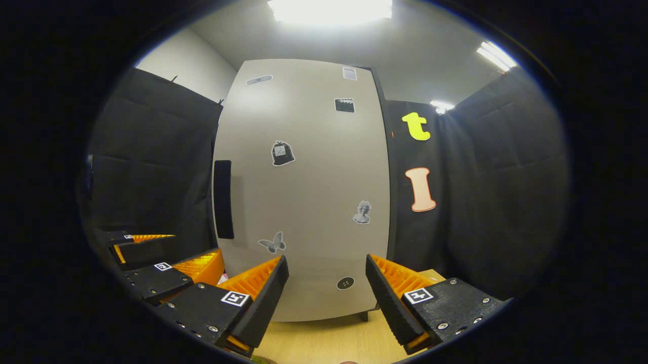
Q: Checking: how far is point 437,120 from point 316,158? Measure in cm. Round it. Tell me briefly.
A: A straight line from point 437,120 to point 316,158 would be 132 centimeters long.
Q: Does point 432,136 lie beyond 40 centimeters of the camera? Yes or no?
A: Yes
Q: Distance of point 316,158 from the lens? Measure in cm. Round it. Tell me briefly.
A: Seen from the camera, point 316,158 lies at a depth of 27 centimeters.
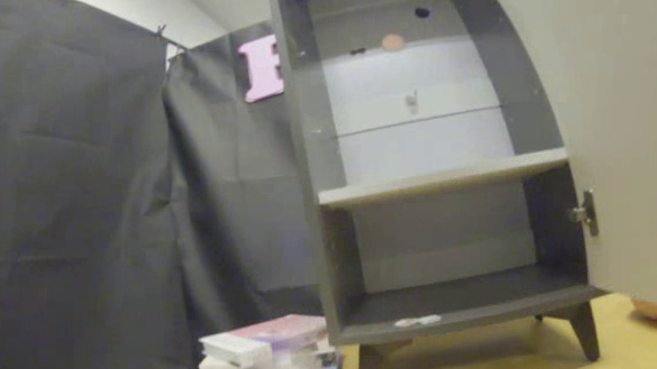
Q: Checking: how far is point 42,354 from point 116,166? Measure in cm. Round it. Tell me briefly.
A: A straight line from point 42,354 to point 116,166 would be 70 centimeters long.
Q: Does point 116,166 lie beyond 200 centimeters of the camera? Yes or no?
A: No
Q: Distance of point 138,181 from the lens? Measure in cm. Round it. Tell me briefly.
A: Seen from the camera, point 138,181 lies at a depth of 108 centimeters.
